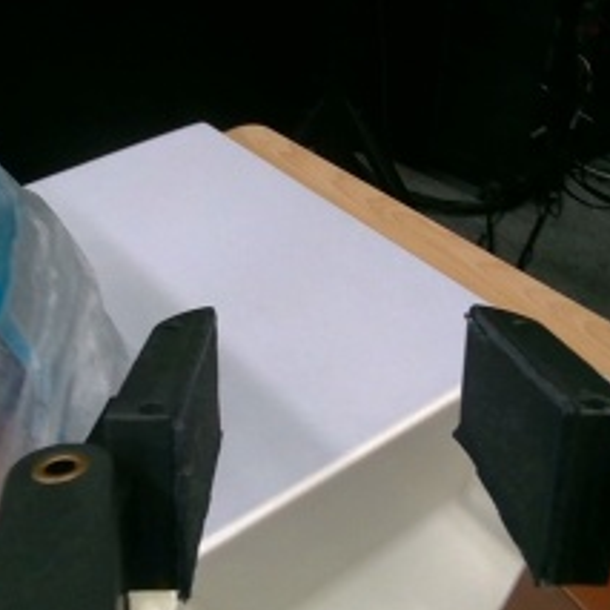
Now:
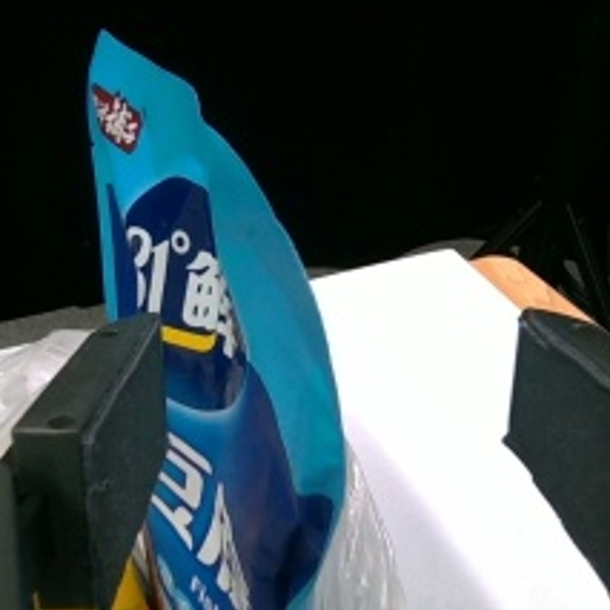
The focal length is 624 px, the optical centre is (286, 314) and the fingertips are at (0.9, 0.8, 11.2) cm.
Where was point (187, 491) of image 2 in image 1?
out of view
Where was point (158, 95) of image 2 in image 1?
out of view
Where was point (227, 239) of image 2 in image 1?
out of view
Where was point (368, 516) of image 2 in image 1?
[61, 239]
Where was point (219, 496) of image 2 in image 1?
out of view
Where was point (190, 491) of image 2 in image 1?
out of view
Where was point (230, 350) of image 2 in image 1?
out of view
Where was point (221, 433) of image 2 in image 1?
out of view
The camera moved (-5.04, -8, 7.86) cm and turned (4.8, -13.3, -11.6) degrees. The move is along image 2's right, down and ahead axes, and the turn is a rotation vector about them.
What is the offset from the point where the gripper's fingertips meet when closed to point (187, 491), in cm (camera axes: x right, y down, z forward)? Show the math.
Match in image 1: out of view, so can't triangulate
Estimated depth ≈ 18.9 cm
Right of the camera = (x - centre x) × depth / focal length = (187 - 286) × 18.9 / 624 = -3.0 cm
Down from the camera = (y - centre y) × depth / focal length = (491 - 314) × 18.9 / 624 = 5.4 cm
From the fingertips = (right, down, depth) - fingertips = (-3.0, 5.4, 18.9) - (0.9, 0.8, 11.2) = (-3.9, 4.6, 7.7) cm
If I closed now, would that point be between the fingertips? no
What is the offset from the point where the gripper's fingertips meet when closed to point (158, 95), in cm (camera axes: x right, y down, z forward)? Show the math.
Match in image 1: out of view, so can't triangulate
Estimated depth ≈ 15.5 cm
Right of the camera = (x - centre x) × depth / focal length = (158 - 286) × 15.5 / 624 = -3.2 cm
Down from the camera = (y - centre y) × depth / focal length = (95 - 314) × 15.5 / 624 = -5.4 cm
From the fingertips = (right, down, depth) - fingertips = (-3.2, -5.4, 15.5) - (0.9, 0.8, 11.2) = (-4.1, -6.2, 4.3) cm
If I closed now, would that point be between the fingertips? no
